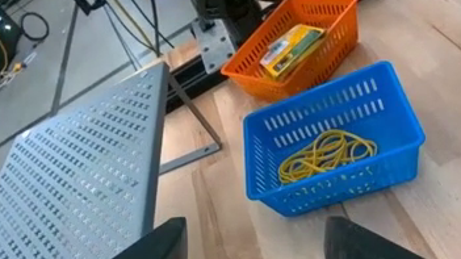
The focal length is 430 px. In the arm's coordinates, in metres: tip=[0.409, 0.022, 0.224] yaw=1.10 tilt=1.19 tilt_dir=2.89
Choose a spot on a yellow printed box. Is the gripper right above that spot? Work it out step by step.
Yellow printed box: at (289, 45)
Going straight down, the gripper lands: below the picture
Offset right in the picture ≈ -0.022 m
Offset up in the picture ≈ 0.390 m
Picture right, in the arm's axes = (cos(yaw), sin(yaw)) = (cos(1.10), sin(1.10)) = (0.454, 0.891)
Picture up, in the arm's axes = (-sin(yaw), cos(yaw)) = (-0.891, 0.454)
Move = offset right × picture right + offset up × picture up = -0.022 × (0.454, 0.891) + 0.390 × (-0.891, 0.454) = (-0.357, 0.157) m
Goal = tip + move = (0.409, 0.022) + (-0.357, 0.157) = (0.052, 0.179) m
Length of the move = √((-0.357)² + 0.157²) = 0.390 m
Lined up (within 0.02 m)? 0.390 ≥ 0.02, so no
